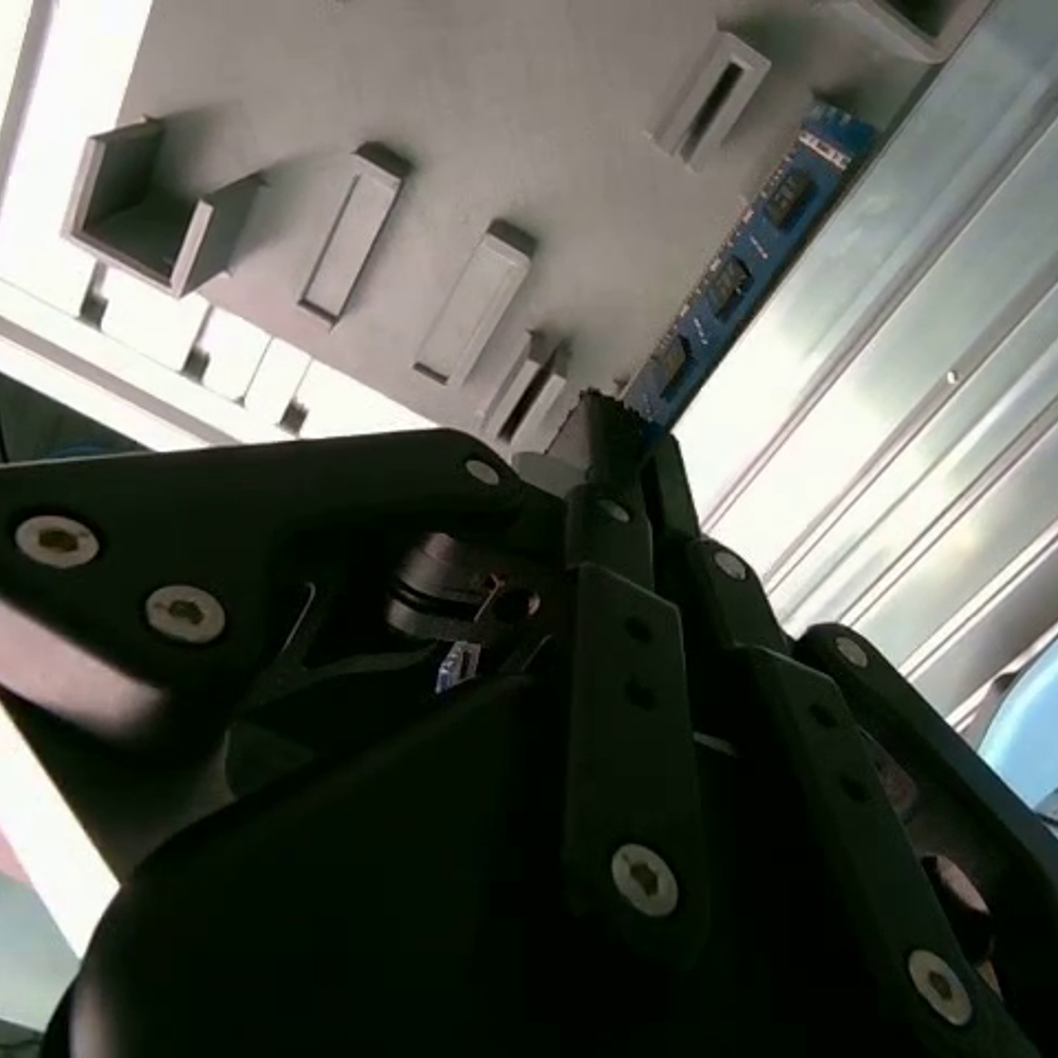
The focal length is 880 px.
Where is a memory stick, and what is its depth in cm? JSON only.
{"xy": [759, 232], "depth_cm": 15.0}
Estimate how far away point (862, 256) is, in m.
0.292
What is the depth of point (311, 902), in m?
0.060
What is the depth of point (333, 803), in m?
0.068
